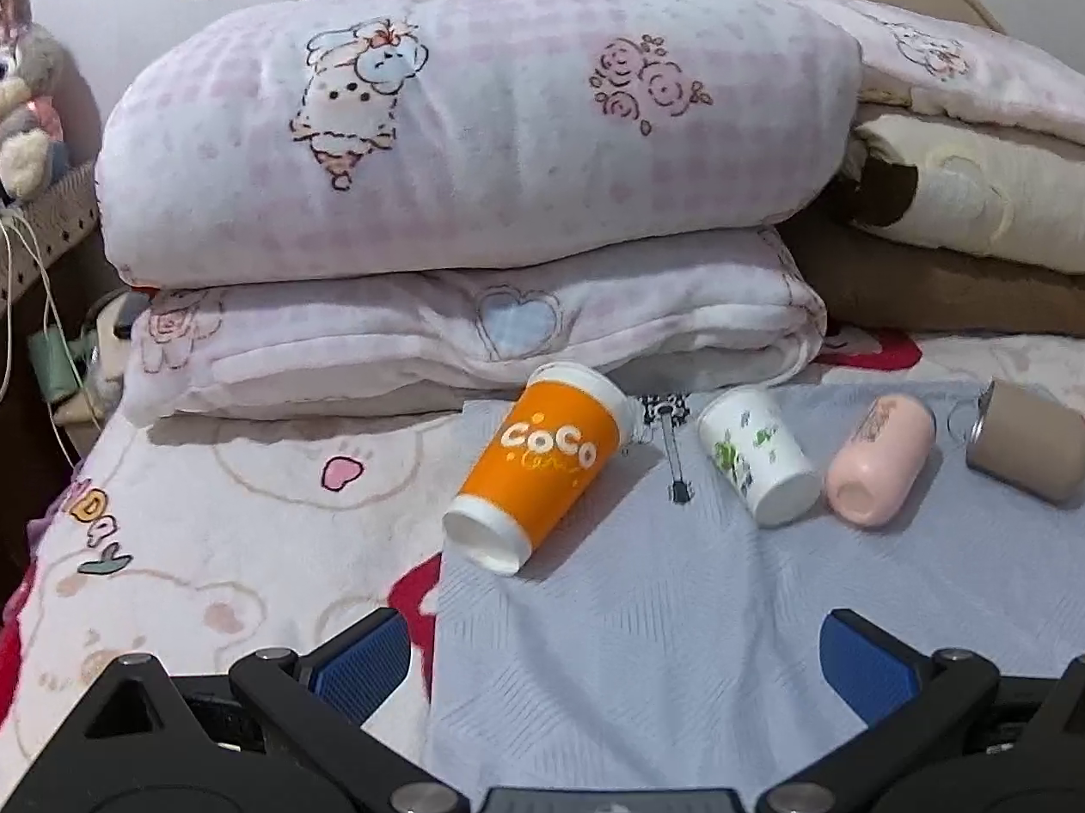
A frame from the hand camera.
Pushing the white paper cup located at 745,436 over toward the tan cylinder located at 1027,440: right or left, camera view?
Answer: right
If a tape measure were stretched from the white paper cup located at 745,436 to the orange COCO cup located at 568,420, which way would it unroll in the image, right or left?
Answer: left
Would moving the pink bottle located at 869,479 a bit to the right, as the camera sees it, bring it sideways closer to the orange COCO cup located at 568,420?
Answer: no
